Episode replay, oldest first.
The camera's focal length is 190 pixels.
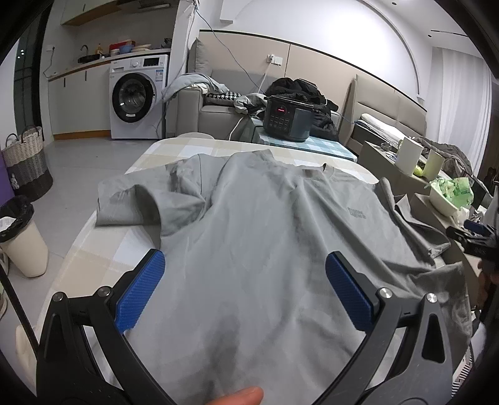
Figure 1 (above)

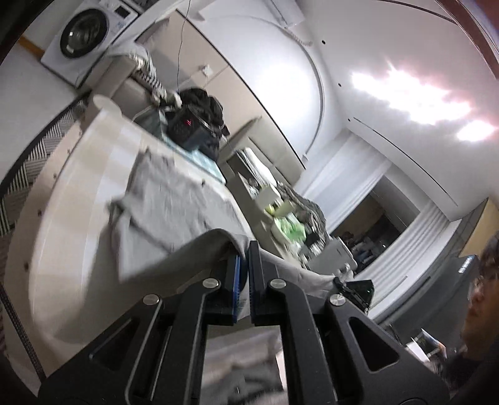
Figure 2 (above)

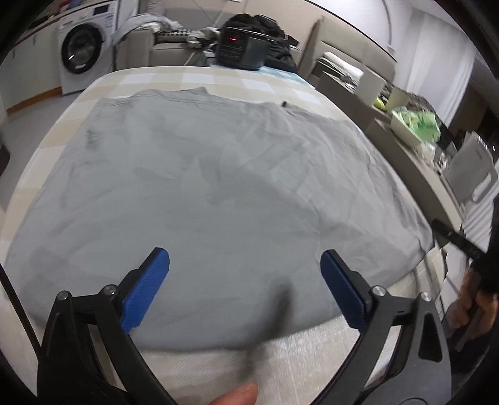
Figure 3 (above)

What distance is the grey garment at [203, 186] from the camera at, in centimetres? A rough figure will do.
around 18 centimetres
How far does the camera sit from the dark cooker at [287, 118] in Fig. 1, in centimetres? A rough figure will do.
around 102 centimetres
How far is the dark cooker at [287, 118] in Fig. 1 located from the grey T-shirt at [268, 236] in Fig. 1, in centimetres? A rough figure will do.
around 94 centimetres
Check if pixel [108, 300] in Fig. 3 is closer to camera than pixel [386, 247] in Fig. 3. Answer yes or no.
yes
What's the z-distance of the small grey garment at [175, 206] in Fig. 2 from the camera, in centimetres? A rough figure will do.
around 46 centimetres
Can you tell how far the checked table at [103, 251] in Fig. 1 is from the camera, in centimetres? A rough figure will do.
around 19 centimetres
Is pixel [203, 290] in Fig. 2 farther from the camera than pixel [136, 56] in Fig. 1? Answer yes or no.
no
